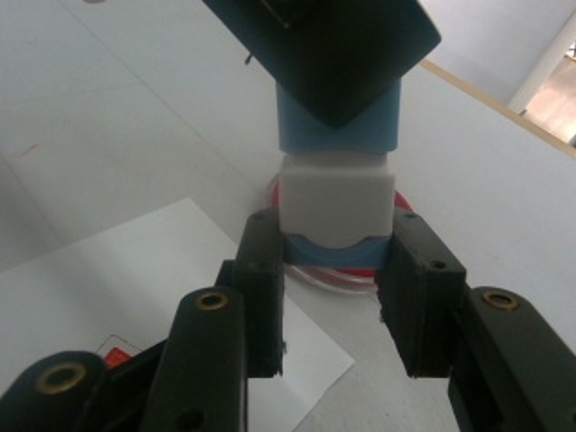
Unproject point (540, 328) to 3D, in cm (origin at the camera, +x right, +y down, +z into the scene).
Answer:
(4.0, 1.8, 6.0)

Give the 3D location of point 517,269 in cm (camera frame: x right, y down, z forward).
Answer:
(13.0, 3.0, 21.8)

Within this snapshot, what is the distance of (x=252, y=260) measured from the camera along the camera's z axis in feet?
0.251

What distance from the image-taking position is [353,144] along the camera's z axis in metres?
0.079

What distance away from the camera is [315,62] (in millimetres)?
68

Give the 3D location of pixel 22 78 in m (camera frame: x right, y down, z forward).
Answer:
(-0.147, -0.076, 0.218)

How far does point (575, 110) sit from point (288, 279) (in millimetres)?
3205

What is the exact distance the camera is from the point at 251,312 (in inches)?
2.88

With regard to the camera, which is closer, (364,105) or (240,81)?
(364,105)

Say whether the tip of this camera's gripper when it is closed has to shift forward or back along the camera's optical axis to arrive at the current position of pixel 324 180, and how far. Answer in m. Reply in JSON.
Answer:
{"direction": "back", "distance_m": 0.032}

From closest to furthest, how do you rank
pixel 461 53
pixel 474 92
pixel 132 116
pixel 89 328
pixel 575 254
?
pixel 89 328, pixel 132 116, pixel 575 254, pixel 474 92, pixel 461 53

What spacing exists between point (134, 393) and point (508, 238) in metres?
0.236

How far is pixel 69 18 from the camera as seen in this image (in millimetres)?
276

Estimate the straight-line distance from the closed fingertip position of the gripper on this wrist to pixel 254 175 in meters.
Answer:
0.110

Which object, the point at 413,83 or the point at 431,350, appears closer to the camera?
the point at 431,350

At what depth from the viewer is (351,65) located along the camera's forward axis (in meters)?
0.067

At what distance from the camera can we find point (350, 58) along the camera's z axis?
0.067 metres

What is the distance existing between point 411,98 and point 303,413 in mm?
295

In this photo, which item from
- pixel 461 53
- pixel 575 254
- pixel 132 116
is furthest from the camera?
pixel 461 53

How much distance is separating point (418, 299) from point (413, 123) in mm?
268

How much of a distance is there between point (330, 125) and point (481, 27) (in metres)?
1.710

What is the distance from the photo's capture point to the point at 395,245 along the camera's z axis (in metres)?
0.085

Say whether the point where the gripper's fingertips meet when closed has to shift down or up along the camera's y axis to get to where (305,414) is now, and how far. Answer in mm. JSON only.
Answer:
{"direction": "down", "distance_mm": 61}

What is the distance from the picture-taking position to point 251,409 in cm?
12.9

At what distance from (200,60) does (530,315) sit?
0.281 meters

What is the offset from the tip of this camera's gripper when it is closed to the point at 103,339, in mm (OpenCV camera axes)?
(-73, 35, 20)

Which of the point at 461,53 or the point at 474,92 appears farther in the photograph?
the point at 461,53
